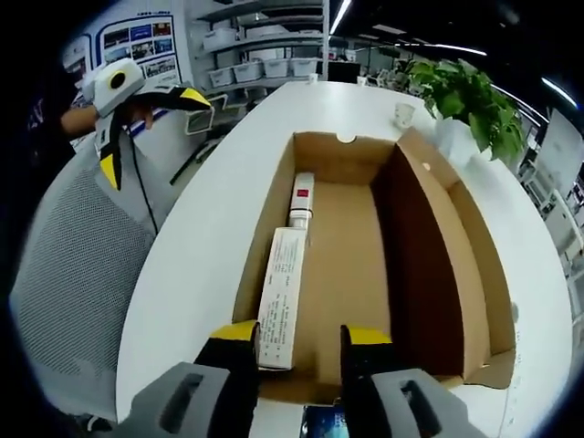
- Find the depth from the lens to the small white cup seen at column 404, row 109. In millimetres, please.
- 462 millimetres.
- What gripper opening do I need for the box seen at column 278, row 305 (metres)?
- 0.026 metres.
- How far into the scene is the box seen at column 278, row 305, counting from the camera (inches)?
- 5.1 inches.
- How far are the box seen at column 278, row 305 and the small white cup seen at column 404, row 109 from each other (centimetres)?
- 66.3 centimetres.
